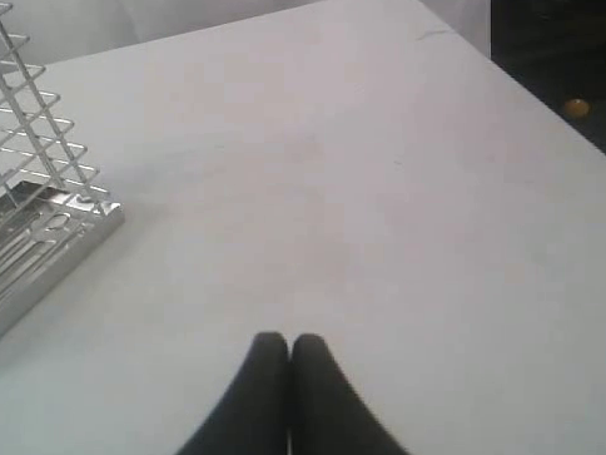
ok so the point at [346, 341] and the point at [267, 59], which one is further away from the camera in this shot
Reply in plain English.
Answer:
The point at [267, 59], by depth.
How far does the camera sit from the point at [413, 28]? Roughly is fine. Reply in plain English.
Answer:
It's 0.56 m away.
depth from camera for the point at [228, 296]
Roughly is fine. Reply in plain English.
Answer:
Close to 0.34 m.
